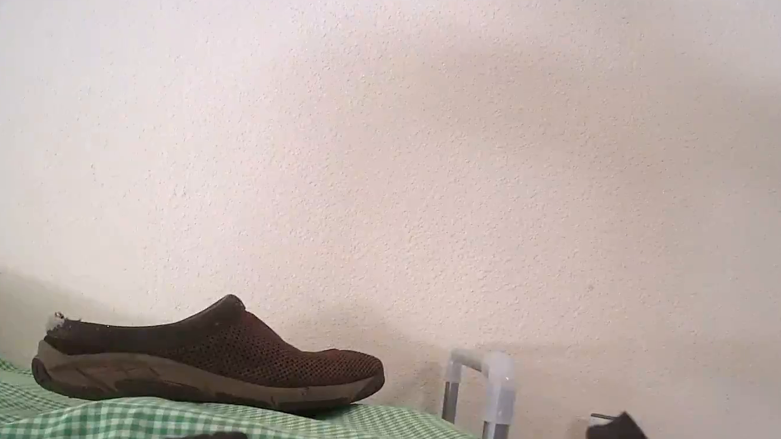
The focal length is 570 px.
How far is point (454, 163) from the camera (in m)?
0.62
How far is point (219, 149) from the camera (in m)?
0.62
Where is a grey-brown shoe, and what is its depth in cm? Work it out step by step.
Position in the image: (218, 356)
Edges: (42, 339), (379, 360)
Size in the image = √((379 − 42)² + (360 − 339)²) = 338 px
Real size ≈ 25.1 cm
Depth = focal length × real size / size in the image = 570 × 25.1 / 338 = 42.3 cm
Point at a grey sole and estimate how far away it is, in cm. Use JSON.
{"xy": [87, 376], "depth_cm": 36.3}
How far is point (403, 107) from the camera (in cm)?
62.5
